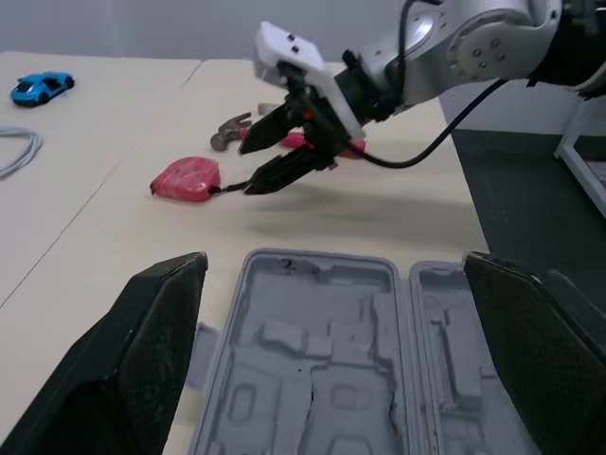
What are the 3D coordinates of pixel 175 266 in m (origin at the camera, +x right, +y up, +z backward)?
(-0.029, -0.008, -0.083)

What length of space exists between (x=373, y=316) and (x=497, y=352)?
18.7cm

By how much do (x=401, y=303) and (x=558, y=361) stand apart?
0.670ft

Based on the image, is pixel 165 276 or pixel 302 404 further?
pixel 302 404

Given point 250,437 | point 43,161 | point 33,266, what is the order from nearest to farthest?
point 250,437, point 33,266, point 43,161

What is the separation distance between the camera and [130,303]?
68 millimetres

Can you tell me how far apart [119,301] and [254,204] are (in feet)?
1.022

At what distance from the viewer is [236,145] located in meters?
0.461

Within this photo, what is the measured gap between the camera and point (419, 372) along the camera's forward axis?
232 mm

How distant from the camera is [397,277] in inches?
11.05

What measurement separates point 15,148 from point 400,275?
0.488m

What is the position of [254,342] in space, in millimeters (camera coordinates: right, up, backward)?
(-34, -78, -257)

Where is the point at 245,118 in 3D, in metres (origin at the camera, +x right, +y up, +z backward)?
(-0.081, 0.154, -0.516)

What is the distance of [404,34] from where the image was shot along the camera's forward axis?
10.29 inches

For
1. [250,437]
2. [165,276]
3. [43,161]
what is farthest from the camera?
[43,161]

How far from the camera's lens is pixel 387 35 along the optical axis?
0.281 m

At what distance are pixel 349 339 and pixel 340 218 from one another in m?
0.131

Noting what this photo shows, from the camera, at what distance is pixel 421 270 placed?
0.927 ft

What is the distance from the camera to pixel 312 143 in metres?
0.303

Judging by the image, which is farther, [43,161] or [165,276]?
[43,161]

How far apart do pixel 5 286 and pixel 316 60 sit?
31.7 centimetres

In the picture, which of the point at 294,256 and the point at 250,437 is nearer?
the point at 250,437

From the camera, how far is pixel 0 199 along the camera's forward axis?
1.307 ft
